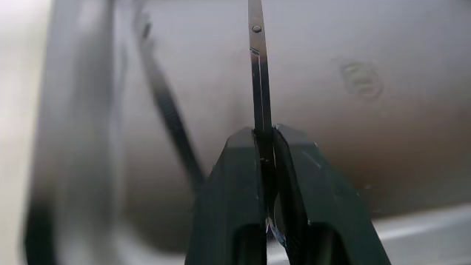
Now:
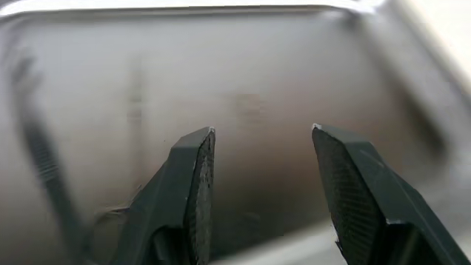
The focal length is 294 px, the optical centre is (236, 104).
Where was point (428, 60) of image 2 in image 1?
out of view
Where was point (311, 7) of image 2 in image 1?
out of view
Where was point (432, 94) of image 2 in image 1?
out of view
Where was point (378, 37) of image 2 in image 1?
out of view
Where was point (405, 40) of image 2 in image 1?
out of view
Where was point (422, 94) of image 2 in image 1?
out of view
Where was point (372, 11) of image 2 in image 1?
out of view
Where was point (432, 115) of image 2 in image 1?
out of view
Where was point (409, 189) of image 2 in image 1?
on the gripper
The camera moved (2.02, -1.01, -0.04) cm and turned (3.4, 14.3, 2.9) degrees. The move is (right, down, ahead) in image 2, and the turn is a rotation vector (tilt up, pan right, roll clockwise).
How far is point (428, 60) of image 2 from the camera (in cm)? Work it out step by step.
In image 1: out of view, so can't triangulate
Estimated depth ≈ 24.7 cm
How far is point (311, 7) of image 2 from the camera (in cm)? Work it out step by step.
In image 1: out of view, so can't triangulate
Estimated depth ≈ 26.6 cm
